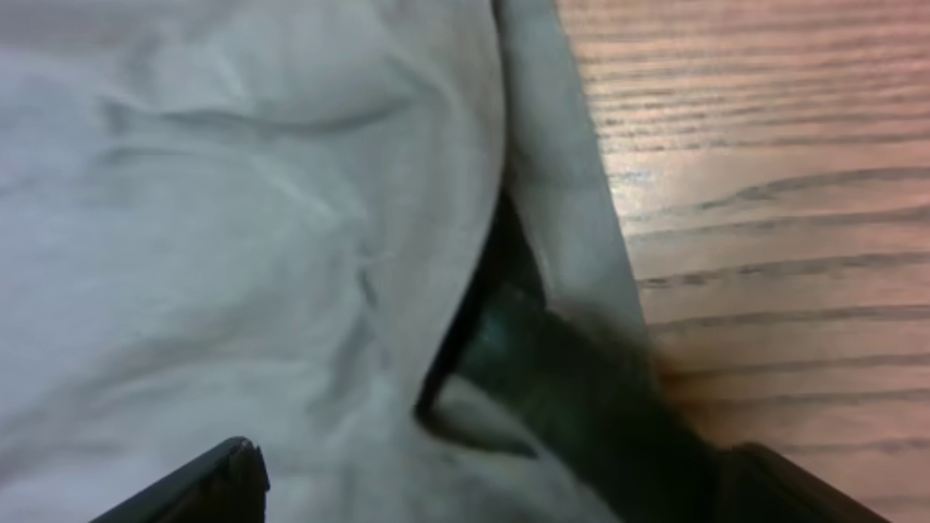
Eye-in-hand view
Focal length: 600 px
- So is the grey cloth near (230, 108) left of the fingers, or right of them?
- Left.
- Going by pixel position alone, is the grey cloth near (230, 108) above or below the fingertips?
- Above.
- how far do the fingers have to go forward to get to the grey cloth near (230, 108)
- 10 centimeters.
